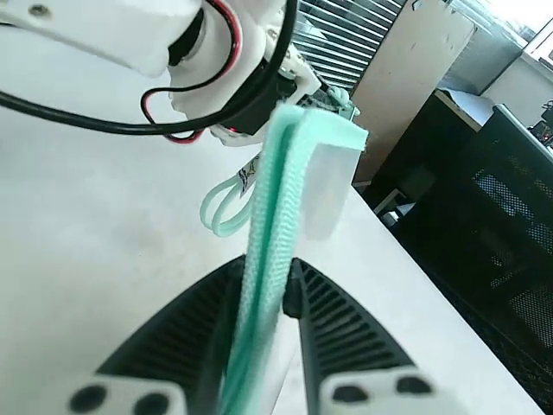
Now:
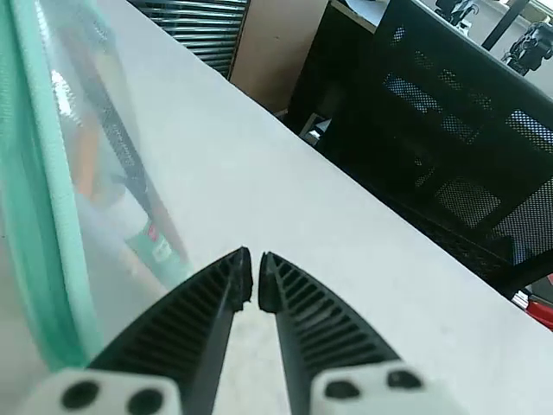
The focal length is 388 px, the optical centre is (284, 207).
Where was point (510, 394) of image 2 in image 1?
out of view
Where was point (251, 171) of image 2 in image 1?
[332, 242]
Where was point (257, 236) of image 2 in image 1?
hidden
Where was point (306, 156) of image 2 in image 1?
[381, 239]
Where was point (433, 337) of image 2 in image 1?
out of view
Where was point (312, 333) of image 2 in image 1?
on the gripper
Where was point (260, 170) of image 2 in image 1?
[339, 243]
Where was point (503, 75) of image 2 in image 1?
out of view
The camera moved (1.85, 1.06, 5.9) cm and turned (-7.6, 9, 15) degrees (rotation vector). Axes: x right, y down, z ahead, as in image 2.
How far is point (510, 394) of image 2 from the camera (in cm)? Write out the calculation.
Match in image 1: out of view, so can't triangulate
Estimated depth ≈ 33.9 cm
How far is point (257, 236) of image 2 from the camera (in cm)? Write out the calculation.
Match in image 1: hidden, so can't triangulate
Estimated depth ≈ 33.4 cm
